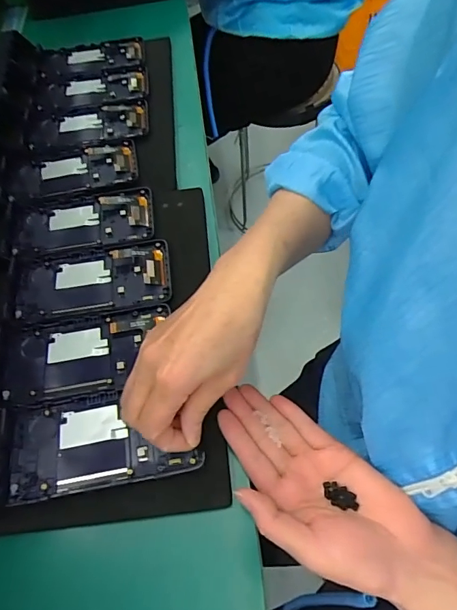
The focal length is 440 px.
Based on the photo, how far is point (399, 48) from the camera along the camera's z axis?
0.332 metres

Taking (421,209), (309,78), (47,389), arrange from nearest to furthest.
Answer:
(421,209), (47,389), (309,78)

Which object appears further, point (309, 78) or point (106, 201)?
point (309, 78)

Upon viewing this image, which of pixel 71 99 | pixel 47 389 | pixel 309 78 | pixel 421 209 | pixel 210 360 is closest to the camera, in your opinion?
pixel 421 209

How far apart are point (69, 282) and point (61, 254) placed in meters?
0.037

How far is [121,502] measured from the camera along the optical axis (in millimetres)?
342

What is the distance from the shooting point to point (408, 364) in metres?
0.294

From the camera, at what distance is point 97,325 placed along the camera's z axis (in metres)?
0.419

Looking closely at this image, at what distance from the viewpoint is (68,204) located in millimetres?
499

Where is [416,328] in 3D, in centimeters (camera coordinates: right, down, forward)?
(12.2, 1.5, 28.3)

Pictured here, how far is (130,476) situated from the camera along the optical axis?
1.138ft

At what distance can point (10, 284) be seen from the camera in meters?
0.445

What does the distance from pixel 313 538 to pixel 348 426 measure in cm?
19.3

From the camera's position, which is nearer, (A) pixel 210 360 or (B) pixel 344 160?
(A) pixel 210 360

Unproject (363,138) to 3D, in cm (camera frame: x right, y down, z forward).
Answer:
(11.4, -14.1, 36.9)

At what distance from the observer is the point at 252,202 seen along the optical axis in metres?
1.516

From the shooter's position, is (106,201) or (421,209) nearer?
(421,209)

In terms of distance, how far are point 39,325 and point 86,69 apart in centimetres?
41.2

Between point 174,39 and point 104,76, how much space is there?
6.36 inches

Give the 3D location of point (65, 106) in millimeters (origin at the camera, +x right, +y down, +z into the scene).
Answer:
(-219, -266, 585)

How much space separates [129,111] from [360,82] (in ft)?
1.071

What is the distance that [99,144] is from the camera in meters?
0.545

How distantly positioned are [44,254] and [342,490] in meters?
0.365
